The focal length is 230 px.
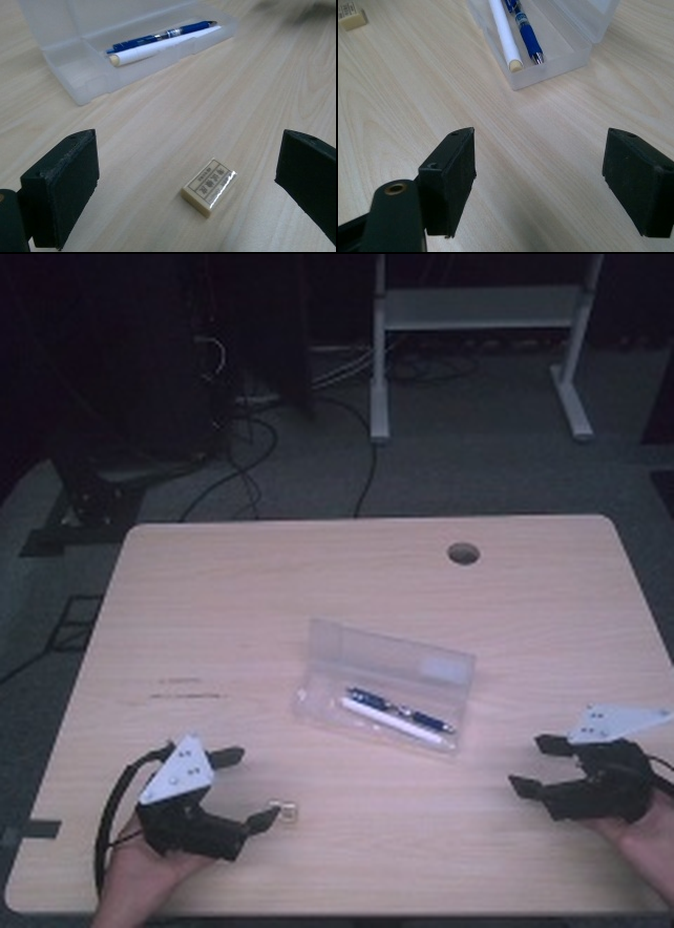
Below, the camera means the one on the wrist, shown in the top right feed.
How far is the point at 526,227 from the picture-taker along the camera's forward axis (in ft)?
0.428

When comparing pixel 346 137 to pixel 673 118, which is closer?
pixel 673 118

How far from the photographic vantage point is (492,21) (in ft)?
0.776

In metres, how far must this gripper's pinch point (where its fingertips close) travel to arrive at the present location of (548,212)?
0.051

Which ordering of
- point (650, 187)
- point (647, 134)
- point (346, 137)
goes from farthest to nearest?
point (346, 137)
point (647, 134)
point (650, 187)

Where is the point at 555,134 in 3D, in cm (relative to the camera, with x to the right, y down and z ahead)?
(3.5, 0.6, 16.0)

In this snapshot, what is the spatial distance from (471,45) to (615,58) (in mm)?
132

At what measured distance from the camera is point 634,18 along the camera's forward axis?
0.710 ft

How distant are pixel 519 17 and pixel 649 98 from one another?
0.446ft

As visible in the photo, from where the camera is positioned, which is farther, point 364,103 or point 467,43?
point 467,43

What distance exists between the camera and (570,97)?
175 millimetres

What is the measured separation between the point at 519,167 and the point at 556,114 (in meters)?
0.050

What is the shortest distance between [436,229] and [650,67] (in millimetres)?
197

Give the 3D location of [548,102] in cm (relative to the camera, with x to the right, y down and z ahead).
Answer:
(3.3, -1.8, 17.5)

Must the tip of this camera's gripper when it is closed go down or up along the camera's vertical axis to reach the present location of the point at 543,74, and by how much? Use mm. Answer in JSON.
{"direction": "up", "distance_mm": 48}

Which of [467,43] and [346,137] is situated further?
[467,43]

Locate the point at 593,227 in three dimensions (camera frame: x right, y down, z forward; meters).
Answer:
(0.050, 0.057, 0.126)

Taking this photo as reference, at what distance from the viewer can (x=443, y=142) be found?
86 mm

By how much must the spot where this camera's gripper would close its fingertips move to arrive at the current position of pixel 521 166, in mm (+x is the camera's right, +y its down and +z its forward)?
(-4, 20, 39)

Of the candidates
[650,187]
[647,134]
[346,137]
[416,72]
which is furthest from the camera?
[416,72]

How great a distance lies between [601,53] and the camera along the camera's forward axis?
0.197 metres

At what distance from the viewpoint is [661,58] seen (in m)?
0.186

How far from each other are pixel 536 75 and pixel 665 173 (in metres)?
0.129

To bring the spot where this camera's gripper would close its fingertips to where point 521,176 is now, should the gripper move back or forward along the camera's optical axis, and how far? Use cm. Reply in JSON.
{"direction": "forward", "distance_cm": 3.5}

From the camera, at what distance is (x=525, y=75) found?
175mm

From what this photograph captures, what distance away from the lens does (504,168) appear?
151 millimetres

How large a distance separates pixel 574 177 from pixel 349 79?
0.214m
